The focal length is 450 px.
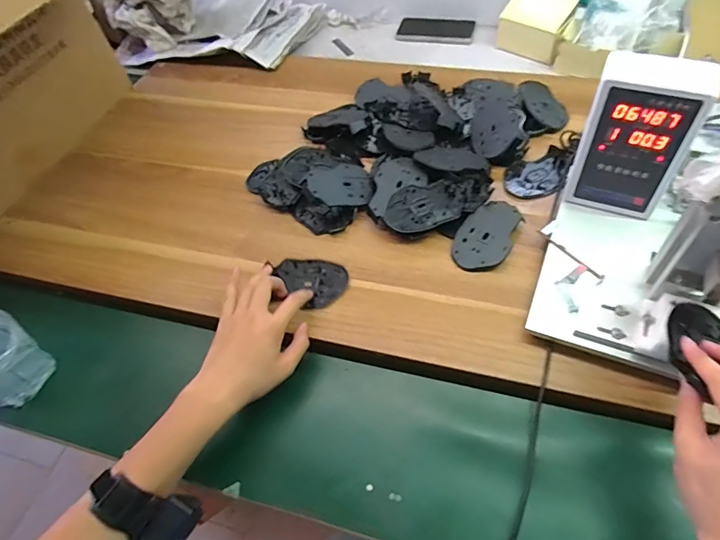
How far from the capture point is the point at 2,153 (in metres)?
0.729

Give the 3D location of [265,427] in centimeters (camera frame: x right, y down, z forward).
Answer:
(-10.7, 18.1, 52.2)

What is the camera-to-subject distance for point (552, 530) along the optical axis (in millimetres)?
428

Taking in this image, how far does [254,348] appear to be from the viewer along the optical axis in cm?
48.6

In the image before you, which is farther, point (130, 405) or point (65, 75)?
point (65, 75)

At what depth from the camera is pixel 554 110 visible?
709 mm

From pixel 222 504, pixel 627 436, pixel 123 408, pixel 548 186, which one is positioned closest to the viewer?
pixel 627 436

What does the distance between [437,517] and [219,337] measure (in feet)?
0.974

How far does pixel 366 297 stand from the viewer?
57.1 cm

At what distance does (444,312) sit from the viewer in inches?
21.23

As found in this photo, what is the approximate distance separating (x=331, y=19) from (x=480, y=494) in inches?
40.27

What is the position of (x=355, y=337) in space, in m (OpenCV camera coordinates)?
(-0.005, 0.083, 0.548)

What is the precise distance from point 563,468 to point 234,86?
834 mm

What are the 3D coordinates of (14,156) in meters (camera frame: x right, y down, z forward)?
(-0.545, -0.180, 0.751)

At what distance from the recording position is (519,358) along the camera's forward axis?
0.491 m

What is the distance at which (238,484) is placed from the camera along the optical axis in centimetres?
49.0

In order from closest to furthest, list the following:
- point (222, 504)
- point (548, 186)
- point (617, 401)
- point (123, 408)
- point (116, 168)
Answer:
point (617, 401), point (123, 408), point (548, 186), point (116, 168), point (222, 504)

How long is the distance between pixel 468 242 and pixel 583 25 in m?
0.556

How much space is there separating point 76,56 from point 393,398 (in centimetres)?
78.0

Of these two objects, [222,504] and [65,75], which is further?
[222,504]

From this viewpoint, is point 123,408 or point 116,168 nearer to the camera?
point 123,408

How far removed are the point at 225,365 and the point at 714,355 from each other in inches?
17.80

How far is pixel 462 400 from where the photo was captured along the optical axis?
1.654 ft
